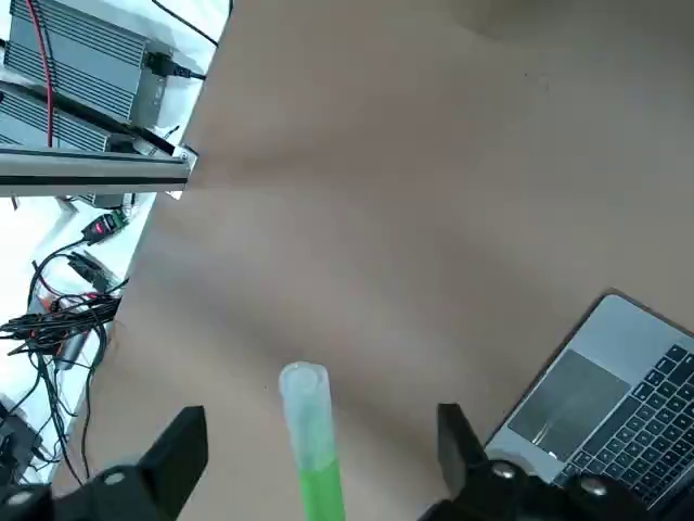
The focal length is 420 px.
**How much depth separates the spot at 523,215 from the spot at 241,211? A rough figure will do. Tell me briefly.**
Around 0.11 m, I think.

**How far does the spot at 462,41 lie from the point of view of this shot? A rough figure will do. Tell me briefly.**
It's 0.50 m away.

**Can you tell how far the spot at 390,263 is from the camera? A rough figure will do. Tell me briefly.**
Estimated at 0.58 m.

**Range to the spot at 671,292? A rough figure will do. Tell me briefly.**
It's about 0.49 m away.

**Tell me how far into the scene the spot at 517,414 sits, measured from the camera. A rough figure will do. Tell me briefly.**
Roughly 0.56 m from the viewpoint.

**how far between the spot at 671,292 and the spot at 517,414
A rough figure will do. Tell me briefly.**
Roughly 0.24 m in a straight line.

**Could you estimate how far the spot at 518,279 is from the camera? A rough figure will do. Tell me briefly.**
0.53 m from the camera.

